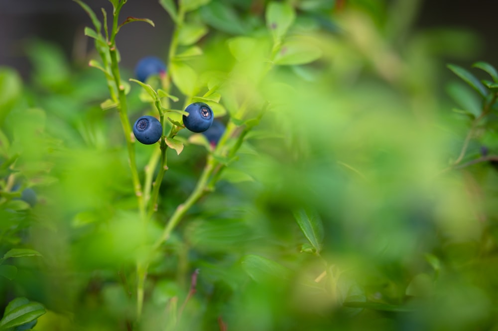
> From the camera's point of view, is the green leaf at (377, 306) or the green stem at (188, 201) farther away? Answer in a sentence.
Ranking the green stem at (188, 201) and the green leaf at (377, 306) by depth, the farther comes out as the green stem.
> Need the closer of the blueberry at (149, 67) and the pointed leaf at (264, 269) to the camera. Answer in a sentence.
Of the pointed leaf at (264, 269) and the blueberry at (149, 67), the one nearer the lens is the pointed leaf.
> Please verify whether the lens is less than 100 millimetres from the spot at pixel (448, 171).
nope
